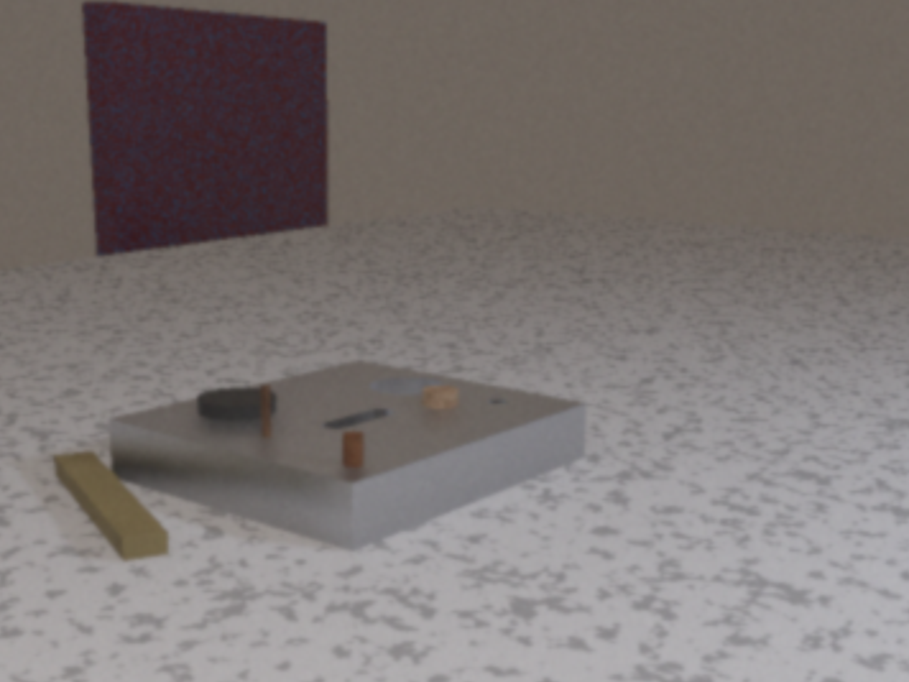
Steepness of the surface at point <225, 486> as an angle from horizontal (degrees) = 90
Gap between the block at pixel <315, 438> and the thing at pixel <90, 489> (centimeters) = 0.5
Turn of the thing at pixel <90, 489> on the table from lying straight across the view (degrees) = 61
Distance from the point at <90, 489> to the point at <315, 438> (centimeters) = 10.0
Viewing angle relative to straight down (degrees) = 79
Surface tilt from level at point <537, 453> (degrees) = 90
